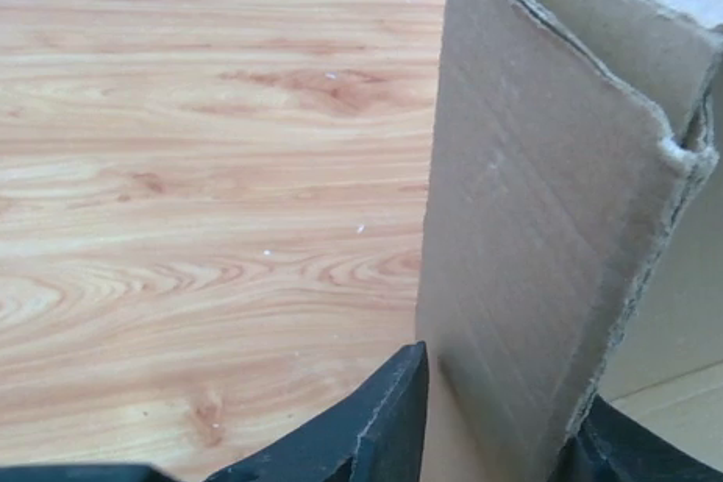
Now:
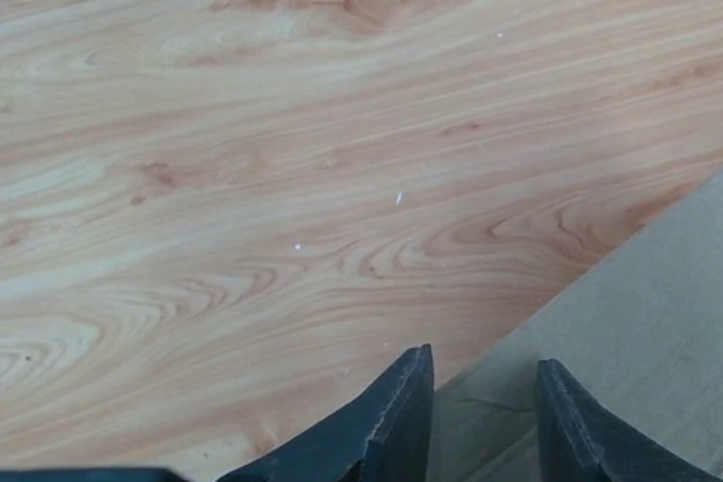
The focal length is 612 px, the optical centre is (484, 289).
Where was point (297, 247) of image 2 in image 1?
[266, 252]
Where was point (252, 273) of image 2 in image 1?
[221, 267]
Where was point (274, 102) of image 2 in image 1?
[262, 146]
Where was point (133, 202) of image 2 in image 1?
[119, 198]
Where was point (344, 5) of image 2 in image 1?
[331, 93]
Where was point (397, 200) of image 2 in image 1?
[359, 230]
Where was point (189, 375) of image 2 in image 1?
[143, 342]
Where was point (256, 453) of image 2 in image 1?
[198, 416]
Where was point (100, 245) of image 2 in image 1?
[79, 227]
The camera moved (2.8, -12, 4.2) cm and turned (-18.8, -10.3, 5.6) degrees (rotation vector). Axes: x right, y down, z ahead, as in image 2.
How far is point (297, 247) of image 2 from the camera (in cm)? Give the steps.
In image 1: (266, 252)
Lens distortion: small
Corrected for the turn = (266, 252) rotated by (18.8, 10.3, -5.6) degrees = (361, 63)
Disparity in y = 63 - 247 = -184 px
Pixels from centre = 63 - 289 = -226 px
Depth = (focal length * move down - pixels from centre * move ahead) / disparity = (612 * (-12) - (-226) * 4.2) / (-184) = (-7344 - (-949.2)) / (-184) = -6394.8 / (-184) = 34.8 cm
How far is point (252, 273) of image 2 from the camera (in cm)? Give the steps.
In image 1: (221, 267)
Lens distortion: small
Corrected for the turn = (221, 267) rotated by (18.8, 10.3, -5.6) degrees = (322, 85)
Disparity in y = 85 - 273 = -188 px
Pixels from centre = 85 - 289 = -204 px
Depth = (focal length * move down - pixels from centre * move ahead) / disparity = (612 * (-12) - (-204) * 4.2) / (-188) = (-7344 - (-856.8)) / (-188) = -6487.2 / (-188) = 34.5 cm
